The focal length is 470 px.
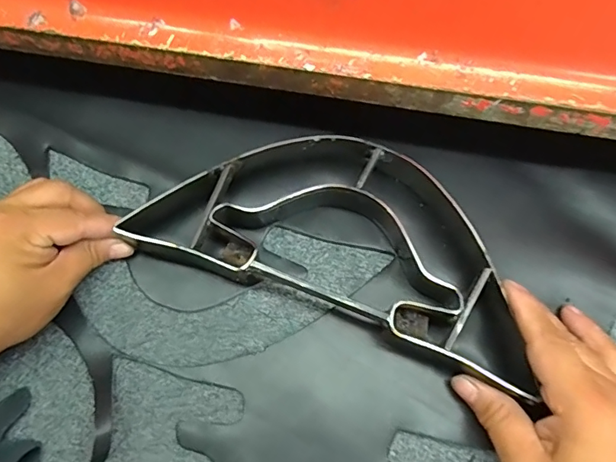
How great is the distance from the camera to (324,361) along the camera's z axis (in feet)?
0.981

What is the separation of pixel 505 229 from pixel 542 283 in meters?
0.042

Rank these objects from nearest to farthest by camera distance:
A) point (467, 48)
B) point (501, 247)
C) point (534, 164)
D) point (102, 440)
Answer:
point (102, 440)
point (467, 48)
point (501, 247)
point (534, 164)

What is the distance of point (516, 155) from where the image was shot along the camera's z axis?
0.360 metres

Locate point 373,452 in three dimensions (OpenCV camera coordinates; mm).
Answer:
(38, 131, 282)

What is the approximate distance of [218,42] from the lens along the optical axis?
0.993 ft

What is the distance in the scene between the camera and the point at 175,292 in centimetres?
31.4

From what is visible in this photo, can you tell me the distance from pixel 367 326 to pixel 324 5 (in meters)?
0.199

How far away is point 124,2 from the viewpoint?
0.294 metres

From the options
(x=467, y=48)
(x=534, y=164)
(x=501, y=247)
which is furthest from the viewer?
(x=534, y=164)

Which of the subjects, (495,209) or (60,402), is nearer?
(60,402)

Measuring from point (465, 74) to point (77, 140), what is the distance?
283 millimetres

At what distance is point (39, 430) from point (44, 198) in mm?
141

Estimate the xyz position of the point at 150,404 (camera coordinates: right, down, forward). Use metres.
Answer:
(-0.098, 0.107, 0.288)

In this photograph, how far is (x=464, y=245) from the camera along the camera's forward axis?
0.325m

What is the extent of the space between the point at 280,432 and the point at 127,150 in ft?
0.764

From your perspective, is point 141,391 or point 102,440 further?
point 141,391

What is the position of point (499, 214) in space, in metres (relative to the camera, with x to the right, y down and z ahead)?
(0.132, -0.012, 0.335)

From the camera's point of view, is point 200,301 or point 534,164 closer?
point 200,301

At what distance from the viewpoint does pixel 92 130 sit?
36.4cm

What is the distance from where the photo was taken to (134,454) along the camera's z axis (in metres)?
0.277

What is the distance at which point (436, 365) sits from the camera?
0.991ft

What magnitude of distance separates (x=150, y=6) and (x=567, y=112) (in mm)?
268
